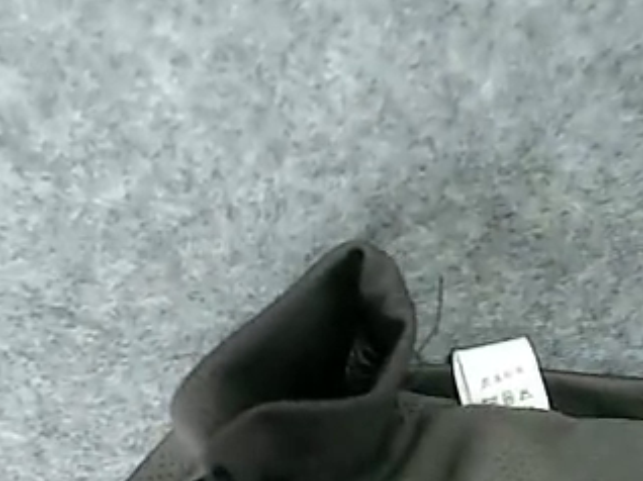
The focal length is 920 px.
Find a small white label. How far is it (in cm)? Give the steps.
Position in the image: (498, 374)
Endpoints: (455, 388), (540, 373)
Size in the image = √((540 - 455)² + (388 - 373)²) = 86 px
Physical size ≈ 1.6 cm
Distance = focal length · physical size / size in the image = 920 · 1.6 / 86 = 17.1 cm
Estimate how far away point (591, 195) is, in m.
0.149
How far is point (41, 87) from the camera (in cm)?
13.7
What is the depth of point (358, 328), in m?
0.153
